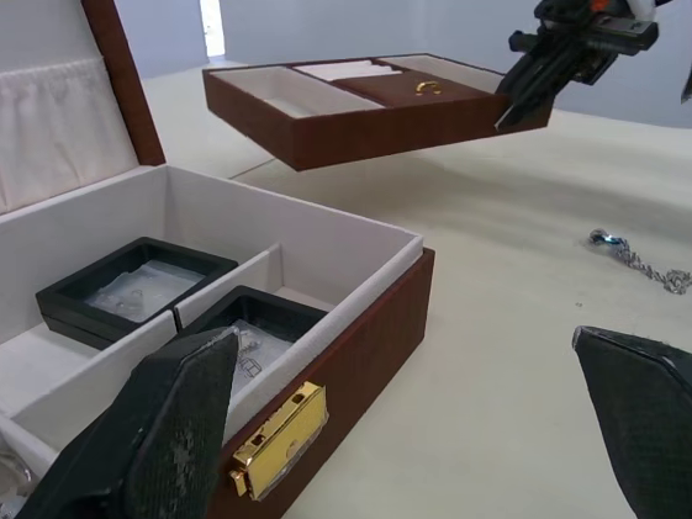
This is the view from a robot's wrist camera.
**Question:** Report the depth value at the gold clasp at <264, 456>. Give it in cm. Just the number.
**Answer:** 12.8

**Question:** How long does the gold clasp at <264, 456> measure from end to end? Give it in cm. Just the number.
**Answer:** 3.6

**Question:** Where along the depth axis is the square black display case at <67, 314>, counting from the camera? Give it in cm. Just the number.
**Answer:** 22.0

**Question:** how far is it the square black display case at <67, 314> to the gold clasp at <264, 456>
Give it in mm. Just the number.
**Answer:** 146

